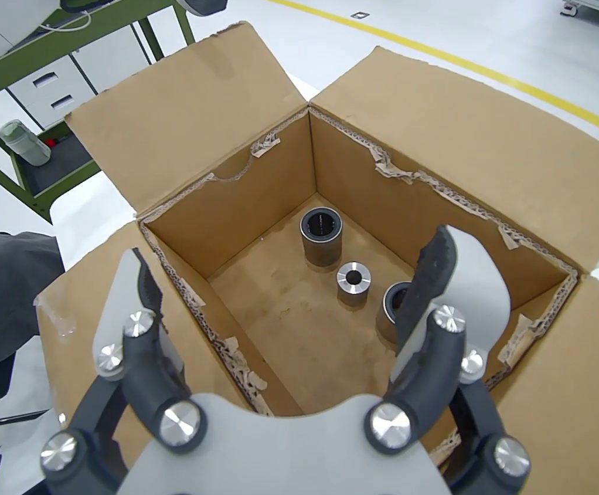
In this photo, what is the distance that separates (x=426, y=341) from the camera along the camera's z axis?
7.3 centimetres

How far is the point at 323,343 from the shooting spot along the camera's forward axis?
0.337 metres

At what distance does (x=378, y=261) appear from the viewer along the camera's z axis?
14.80 inches

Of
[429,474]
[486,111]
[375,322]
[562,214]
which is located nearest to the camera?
[429,474]

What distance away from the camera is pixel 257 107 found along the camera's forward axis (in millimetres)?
296

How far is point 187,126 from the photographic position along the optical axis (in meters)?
0.273

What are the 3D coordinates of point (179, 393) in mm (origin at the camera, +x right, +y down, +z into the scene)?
(-29, 35, 67)

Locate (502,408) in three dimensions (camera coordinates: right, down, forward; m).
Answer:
(0.118, 0.094, 0.159)

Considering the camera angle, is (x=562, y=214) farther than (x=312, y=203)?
No

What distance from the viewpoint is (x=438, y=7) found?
2.052m

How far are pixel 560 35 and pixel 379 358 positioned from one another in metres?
2.652

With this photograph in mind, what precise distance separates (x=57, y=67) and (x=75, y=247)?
1.379 m

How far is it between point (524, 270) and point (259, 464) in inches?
10.14

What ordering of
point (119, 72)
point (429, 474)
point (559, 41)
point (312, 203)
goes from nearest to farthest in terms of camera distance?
point (429, 474) → point (312, 203) → point (119, 72) → point (559, 41)

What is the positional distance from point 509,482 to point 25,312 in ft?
2.411

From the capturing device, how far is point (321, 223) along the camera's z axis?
35.2 cm

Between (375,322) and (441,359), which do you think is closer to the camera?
(441,359)

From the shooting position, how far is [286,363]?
13.02 inches

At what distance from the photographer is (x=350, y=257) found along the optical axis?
15.14 inches

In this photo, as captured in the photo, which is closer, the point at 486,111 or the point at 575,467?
the point at 575,467

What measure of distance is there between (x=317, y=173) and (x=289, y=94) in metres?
0.123

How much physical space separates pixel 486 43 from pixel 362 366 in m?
2.360

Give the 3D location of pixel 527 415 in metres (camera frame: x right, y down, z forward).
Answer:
(0.131, 0.097, 0.155)
